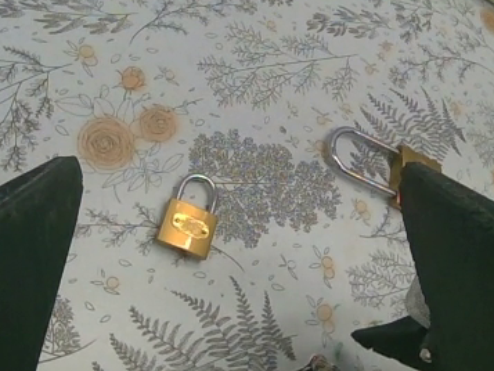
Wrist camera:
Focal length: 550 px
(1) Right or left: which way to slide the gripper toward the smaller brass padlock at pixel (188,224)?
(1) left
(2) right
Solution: (1)
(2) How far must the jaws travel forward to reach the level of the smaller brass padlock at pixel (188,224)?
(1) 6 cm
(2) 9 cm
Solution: (2)
